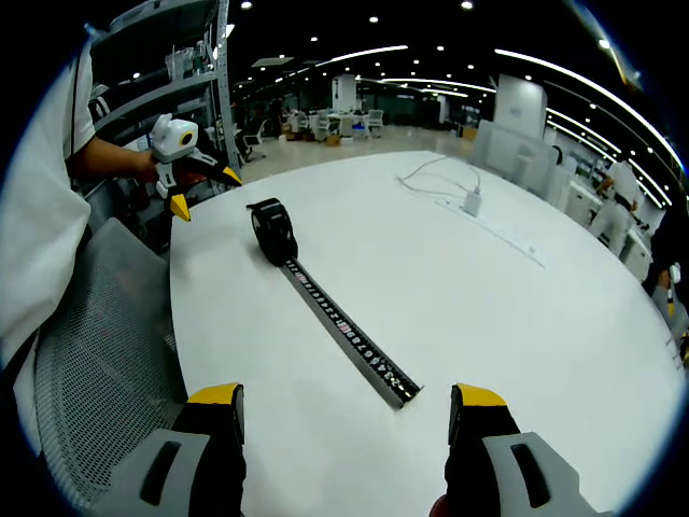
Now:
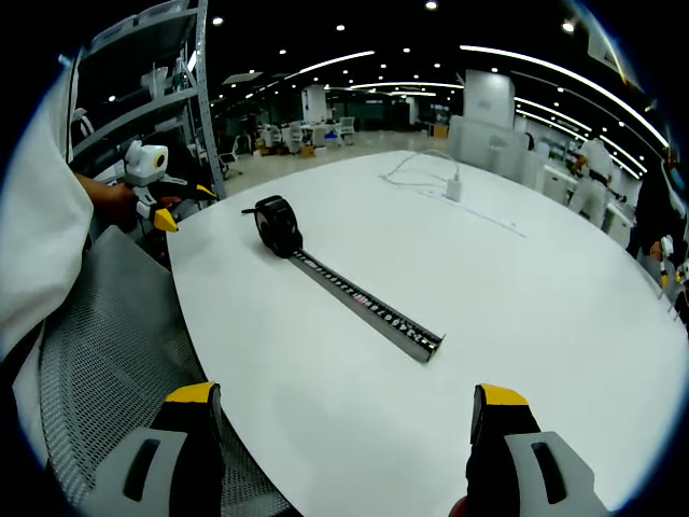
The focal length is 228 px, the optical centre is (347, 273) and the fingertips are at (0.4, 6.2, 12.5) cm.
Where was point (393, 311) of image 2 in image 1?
[375, 348]
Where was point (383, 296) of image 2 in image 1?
[369, 326]
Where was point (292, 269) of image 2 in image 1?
[281, 280]
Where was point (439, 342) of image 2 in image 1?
[417, 392]
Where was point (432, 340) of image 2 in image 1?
[409, 388]
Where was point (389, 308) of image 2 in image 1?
[371, 343]
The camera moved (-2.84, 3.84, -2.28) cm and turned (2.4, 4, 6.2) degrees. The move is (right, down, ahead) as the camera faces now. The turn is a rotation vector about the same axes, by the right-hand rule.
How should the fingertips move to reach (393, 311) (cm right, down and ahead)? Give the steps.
In image 1: (375, 348)
Lens distortion: small
Corrected for the turn = (375, 348) rotated by (-2.4, -4, -6.2) degrees = (368, 355)
Parallax in y = 355 - 311 = 44 px
Pixels from centre = 355 - 273 = 82 px
Depth = (focal length · move down - pixels from centre · move ahead) / parallax = (228 · 3.84 - 82 · (-2.28)) / 44 = (875.52 - (-186.96)) / 44 = 1062.48 / 44 = 24.1 cm
Right of the camera ≈ 5.0 cm
Down from the camera ≈ 4.2 cm
From the fingertips = (right, down, depth) - fingertips = (5.0, 4.2, 24.1) - (0.4, 6.2, 12.5) = (4.6, -2.0, 11.6) cm
Between the fingers? no
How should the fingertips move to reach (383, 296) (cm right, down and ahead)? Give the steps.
In image 1: (369, 326)
Lens distortion: small
Corrected for the turn = (369, 326) rotated by (-2.4, -4, -6.2) degrees = (359, 334)
Parallax in y = 334 - 296 = 38 px
Pixels from centre = 334 - 273 = 61 px
Depth = (focal length · move down - pixels from centre · move ahead) / parallax = (228 · 3.84 - 61 · (-2.28)) / 38 = (875.52 - (-139.08)) / 38 = 1014.6 / 38 = 26.7 cm
Right of the camera = (x - centre x) · depth / focal length = (383 - 347) · 26.7 / 228 = 4.2 cm
Down from the camera = (y - centre y) · depth / focal length = (296 - 273) · 26.7 / 228 = 2.7 cm
From the fingertips = (right, down, depth) - fingertips = (4.2, 2.7, 26.7) - (0.4, 6.2, 12.5) = (3.8, -3.5, 14.2) cm
Between the fingers? no
